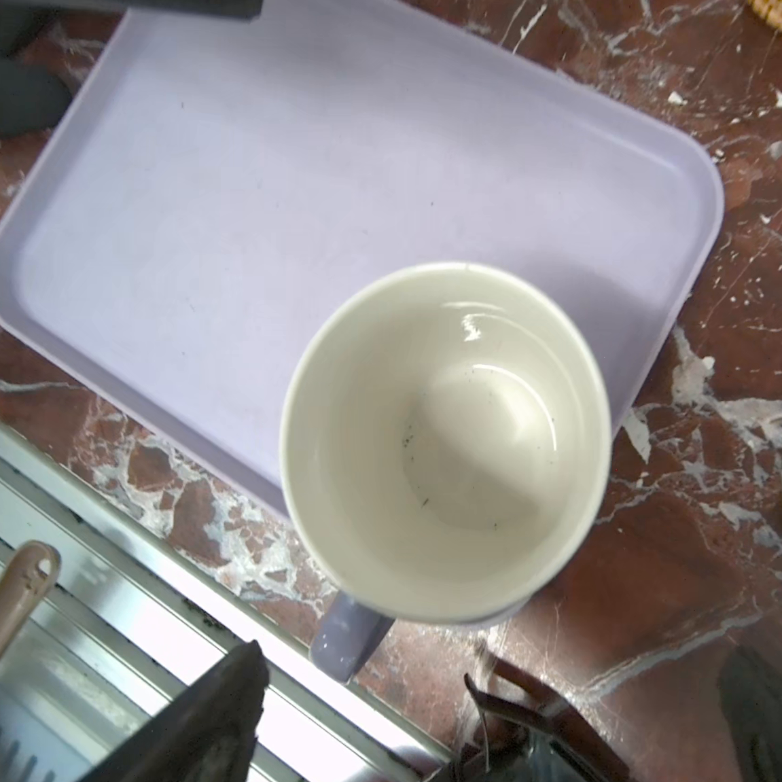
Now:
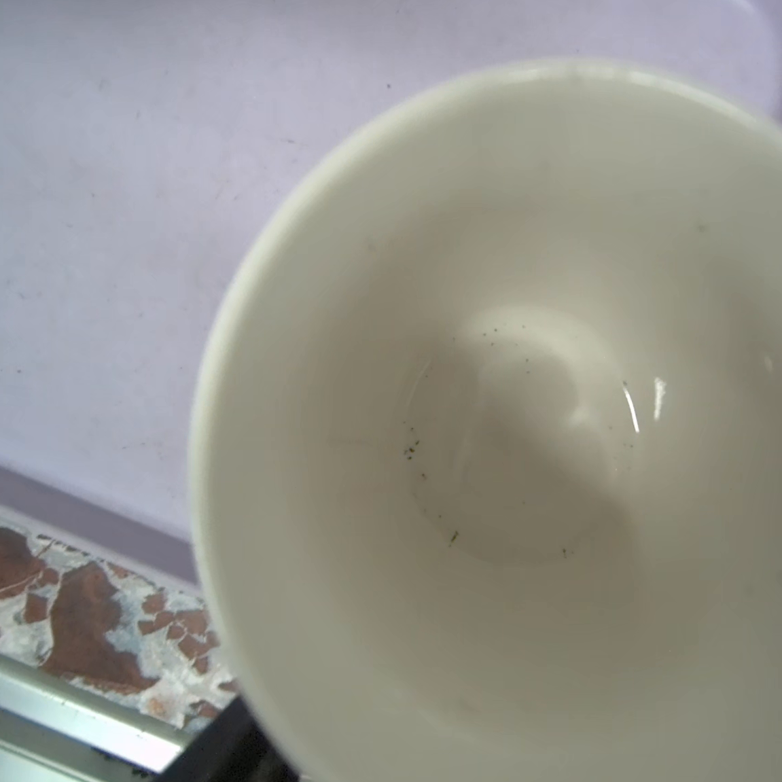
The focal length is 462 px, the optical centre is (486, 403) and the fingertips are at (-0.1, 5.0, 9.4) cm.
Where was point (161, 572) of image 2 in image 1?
[245, 489]
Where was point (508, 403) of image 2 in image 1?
[475, 421]
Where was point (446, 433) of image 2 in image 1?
[431, 433]
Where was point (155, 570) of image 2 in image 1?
[242, 487]
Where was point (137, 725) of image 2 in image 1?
[212, 589]
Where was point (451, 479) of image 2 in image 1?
[430, 464]
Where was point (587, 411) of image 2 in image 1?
[525, 434]
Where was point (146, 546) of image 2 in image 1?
[239, 474]
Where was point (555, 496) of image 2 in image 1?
[497, 488]
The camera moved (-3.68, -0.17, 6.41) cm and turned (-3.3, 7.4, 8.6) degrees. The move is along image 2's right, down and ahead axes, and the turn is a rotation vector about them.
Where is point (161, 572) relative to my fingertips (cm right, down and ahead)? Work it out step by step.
In image 1: (245, 489)
Lens distortion: small
With the camera's turn undone = (245, 489) rotated by (3.3, -7.4, -8.6) degrees = (182, 509)
Parallax in y = 509 - 572 = -63 px
Pixels from centre = 509 - 403 = 106 px
Depth = (focal length * move down - pixels from centre * move ahead) / parallax = (462 * (-0.17) - 106 * 6.41) / (-63) = (-78.54 - 679.46) / (-63) = -758 / (-63) = 12.0 cm
Right of the camera: about -8.4 cm
Down from the camera: about 4.1 cm
From the fingertips = (right, down, depth) - fingertips = (-8.4, 4.1, 12.0) - (-0.1, 5.0, 9.4) = (-8.3, -0.9, 2.6) cm
Would closing now pinch that exact spot? no
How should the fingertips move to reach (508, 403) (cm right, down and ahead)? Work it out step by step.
In image 1: (475, 421)
Lens distortion: small
With the camera's turn undone = (475, 421) rotated by (3.3, -7.4, -8.6) degrees = (416, 400)
Parallax in x = 416 - 508 = -92 px
Pixels from centre = 416 - 486 = -70 px
Depth = (focal length * move right - pixels from centre * move ahead) / parallax = (462 * (-3.68) - (-70) * 6.41) / (-92) = (-1700.16 - (-448.7)) / (-92) = -1251.46 / (-92) = 13.6 cm
Right of the camera = (x - centre x) * depth / focal length = (508 - 486) * 13.6 / 462 = 0.6 cm
Down from the camera = (y - centre y) * depth / focal length = (403 - 403) * 13.6 / 462 = 0.0 cm
From the fingertips = (right, down, depth) - fingertips = (0.6, 0.0, 13.6) - (-0.1, 5.0, 9.4) = (0.7, -5.0, 4.2) cm
Would closing now pinch that exact spot? no
